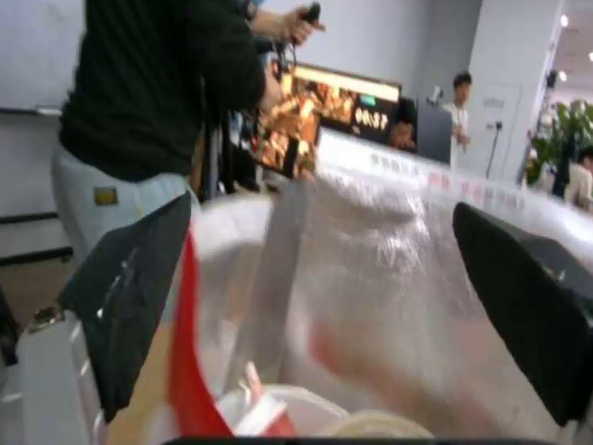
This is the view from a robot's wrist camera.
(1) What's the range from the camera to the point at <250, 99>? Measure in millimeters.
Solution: I'd estimate 890 millimeters.
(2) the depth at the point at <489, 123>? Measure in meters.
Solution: It's roughly 4.711 meters from the lens.
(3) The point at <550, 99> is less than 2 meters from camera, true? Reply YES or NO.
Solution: NO
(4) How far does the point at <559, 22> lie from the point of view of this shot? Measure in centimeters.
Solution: About 441.9 centimeters from the camera.
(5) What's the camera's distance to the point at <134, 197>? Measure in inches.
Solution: It's roughly 31.4 inches from the lens.
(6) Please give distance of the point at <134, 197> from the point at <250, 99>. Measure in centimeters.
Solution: They're about 33.9 centimeters apart.
